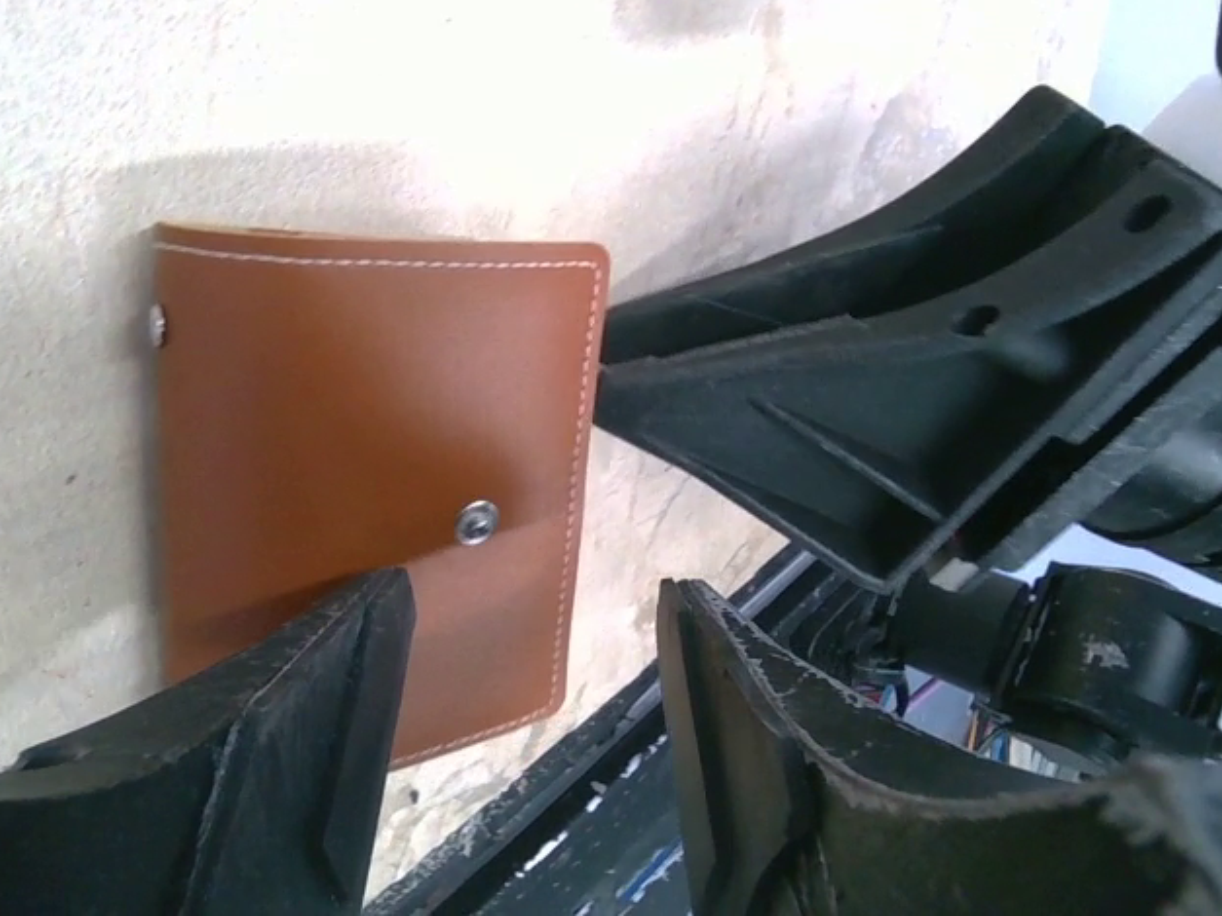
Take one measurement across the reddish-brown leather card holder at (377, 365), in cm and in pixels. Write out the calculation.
True size ≈ 7.6 cm
Edges: (160, 489), (578, 508)
Size in the image = √((578 - 160)² + (508 - 489)²) = 418 px
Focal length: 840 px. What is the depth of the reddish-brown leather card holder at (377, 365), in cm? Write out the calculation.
Distance = focal length · true size / size in the image = 840 · 7.6 / 418 = 15.3 cm
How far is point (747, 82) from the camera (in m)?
0.242
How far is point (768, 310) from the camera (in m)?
0.206
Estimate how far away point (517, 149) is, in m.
0.184
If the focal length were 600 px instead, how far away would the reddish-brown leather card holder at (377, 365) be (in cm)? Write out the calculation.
Distance = focal length · true size / size in the image = 600 · 7.6 / 418 = 10.9 cm
